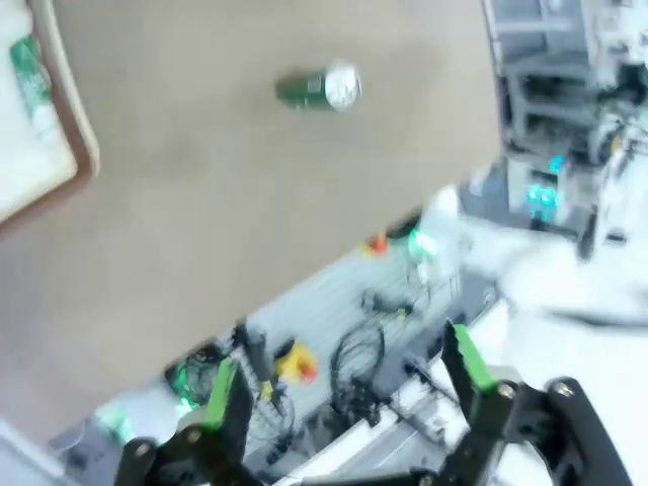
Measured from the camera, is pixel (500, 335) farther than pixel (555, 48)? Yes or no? No.
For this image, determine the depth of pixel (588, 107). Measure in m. 1.69 metres from the camera.
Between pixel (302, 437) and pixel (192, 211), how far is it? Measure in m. Estimated: 0.78 metres.
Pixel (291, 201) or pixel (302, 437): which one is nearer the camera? Should be pixel (291, 201).
